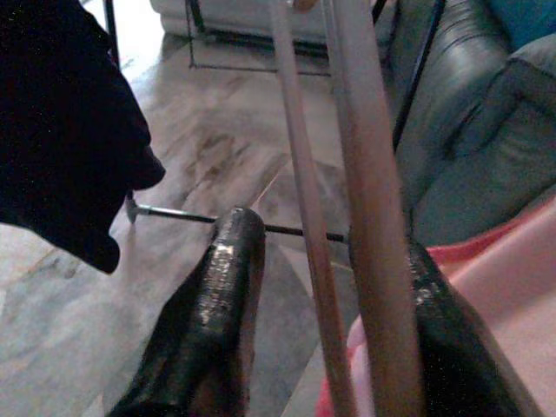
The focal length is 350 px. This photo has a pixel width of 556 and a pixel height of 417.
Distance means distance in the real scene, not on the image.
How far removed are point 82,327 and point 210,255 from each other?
75.6 centimetres

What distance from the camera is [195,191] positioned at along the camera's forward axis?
0.905 metres

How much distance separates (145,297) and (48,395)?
0.224 meters

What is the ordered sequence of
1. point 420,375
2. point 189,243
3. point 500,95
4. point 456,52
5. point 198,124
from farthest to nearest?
point 198,124
point 189,243
point 456,52
point 500,95
point 420,375

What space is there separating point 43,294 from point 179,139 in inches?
20.01

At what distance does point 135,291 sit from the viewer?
74.3cm

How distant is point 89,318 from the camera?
704 mm

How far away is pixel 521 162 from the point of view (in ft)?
1.660

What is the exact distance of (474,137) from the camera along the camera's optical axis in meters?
0.597

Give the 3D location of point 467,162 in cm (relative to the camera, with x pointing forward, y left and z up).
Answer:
(62.0, -33.7, 7.5)

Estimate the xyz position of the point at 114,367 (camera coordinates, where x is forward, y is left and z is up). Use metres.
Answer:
(0.657, 0.306, -0.302)

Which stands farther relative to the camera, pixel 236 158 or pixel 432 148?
pixel 236 158

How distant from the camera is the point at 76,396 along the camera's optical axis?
0.625 metres

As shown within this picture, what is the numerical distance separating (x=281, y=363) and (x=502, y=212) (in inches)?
18.64

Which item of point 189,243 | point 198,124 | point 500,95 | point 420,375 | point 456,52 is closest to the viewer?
point 420,375

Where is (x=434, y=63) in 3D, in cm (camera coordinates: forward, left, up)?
(69.1, -31.0, 27.9)

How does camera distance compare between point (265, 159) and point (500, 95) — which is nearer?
point (500, 95)

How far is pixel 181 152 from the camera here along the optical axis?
3.203 ft

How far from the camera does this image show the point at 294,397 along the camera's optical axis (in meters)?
0.655

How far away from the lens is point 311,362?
27.22 inches

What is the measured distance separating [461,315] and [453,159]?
68.4cm

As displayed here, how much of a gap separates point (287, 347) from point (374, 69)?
712mm
